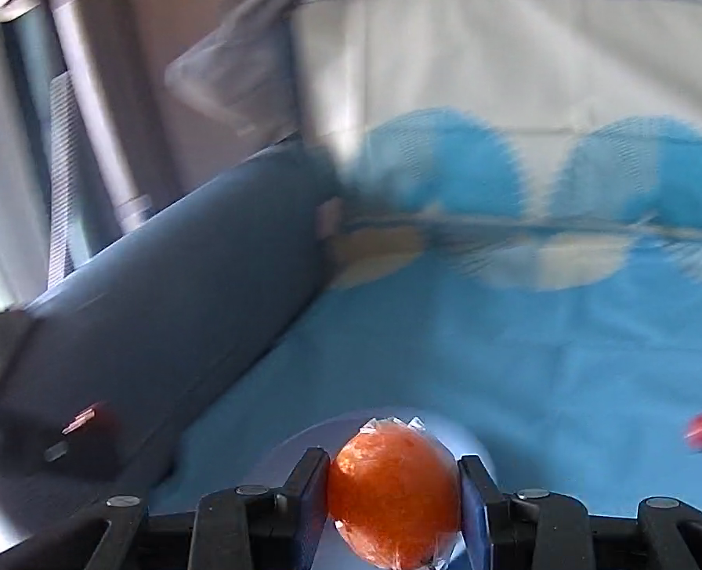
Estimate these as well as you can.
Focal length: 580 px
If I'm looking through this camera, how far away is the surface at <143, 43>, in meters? 1.115 m.
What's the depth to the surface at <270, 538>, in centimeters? 9.1 cm.
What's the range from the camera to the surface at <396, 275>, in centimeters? 79.4 cm.
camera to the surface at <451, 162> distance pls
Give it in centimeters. 78.0 cm.
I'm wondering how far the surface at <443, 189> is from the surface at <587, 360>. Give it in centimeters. 33.8 cm.
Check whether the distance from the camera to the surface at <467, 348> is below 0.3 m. Nope.
